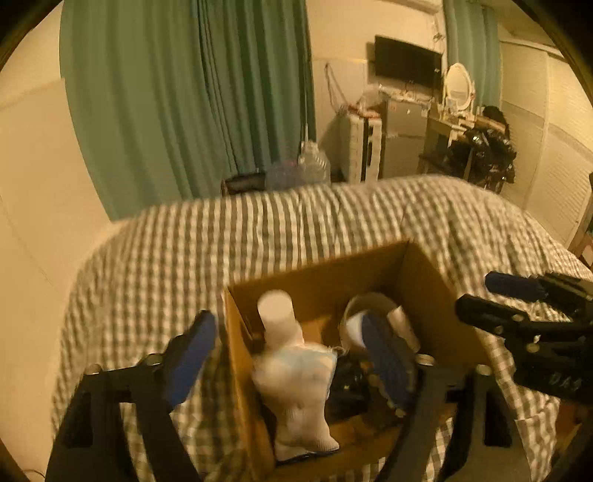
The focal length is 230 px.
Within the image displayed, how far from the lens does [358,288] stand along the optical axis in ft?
0.916

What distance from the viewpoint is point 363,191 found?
1.329ft

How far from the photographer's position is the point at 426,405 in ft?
0.187

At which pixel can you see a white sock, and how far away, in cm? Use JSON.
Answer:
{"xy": [300, 419], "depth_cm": 16.7}

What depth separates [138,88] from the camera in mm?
700

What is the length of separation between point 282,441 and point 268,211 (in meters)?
0.327

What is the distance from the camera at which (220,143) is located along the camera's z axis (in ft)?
6.205

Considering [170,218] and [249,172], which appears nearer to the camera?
[170,218]

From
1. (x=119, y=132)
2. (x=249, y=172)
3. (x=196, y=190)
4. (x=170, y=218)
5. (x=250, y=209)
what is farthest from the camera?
(x=249, y=172)

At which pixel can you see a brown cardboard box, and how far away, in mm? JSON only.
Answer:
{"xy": [437, 296], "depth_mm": 209}

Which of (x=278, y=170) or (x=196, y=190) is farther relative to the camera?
(x=278, y=170)

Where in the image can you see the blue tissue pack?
[307, 366]

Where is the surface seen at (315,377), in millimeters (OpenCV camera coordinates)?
(24, 109, 182)

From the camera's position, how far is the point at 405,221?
35.2 centimetres

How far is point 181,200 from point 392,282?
133.0 cm

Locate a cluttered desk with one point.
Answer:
(478,136)

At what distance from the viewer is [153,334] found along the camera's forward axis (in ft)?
0.827

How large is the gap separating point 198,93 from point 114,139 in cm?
118.1

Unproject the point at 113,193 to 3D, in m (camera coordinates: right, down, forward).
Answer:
(-0.678, -0.237, 0.670)

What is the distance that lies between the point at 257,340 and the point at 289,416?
12.1 cm

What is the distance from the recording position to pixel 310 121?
187.6 cm

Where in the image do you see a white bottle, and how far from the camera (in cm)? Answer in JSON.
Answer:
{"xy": [278, 315], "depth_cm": 20.5}
